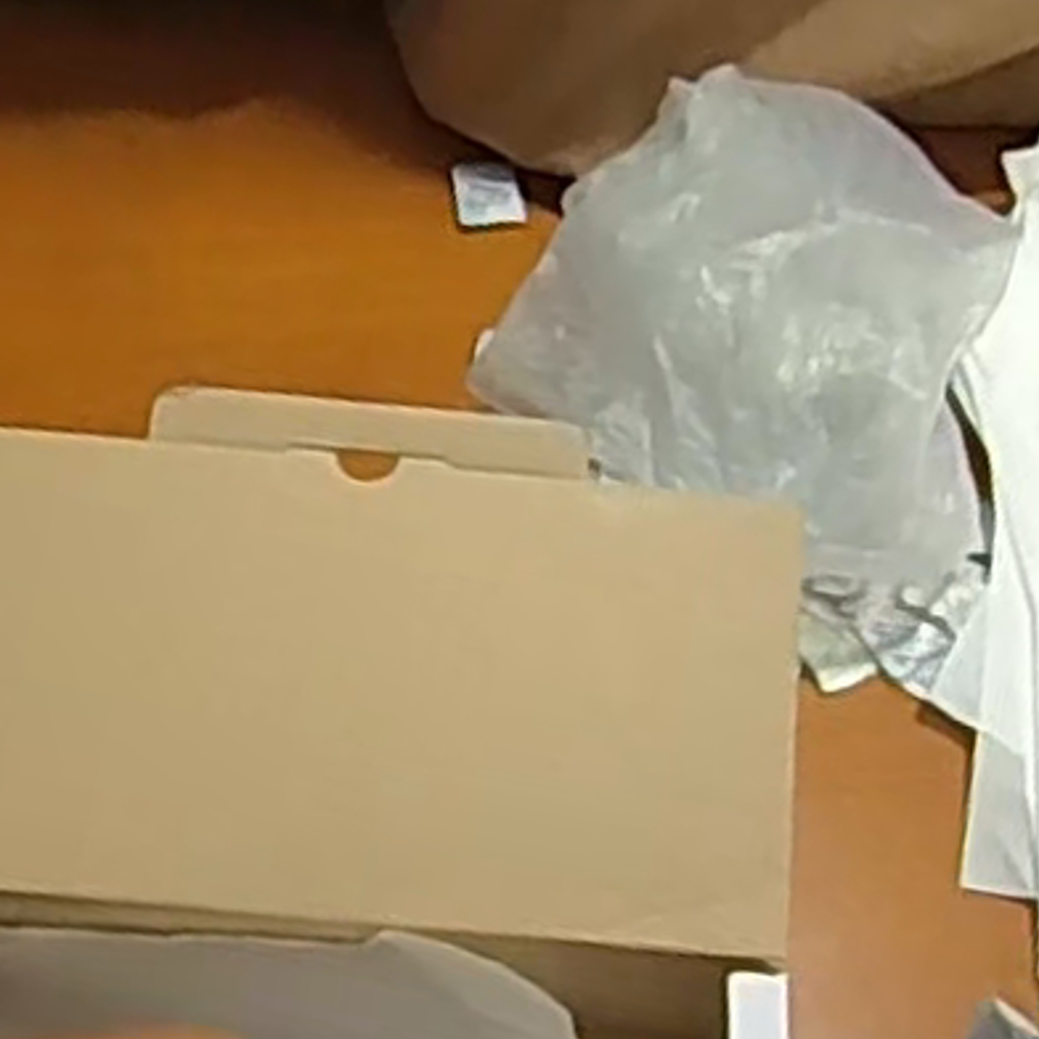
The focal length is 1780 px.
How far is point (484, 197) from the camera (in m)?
0.787
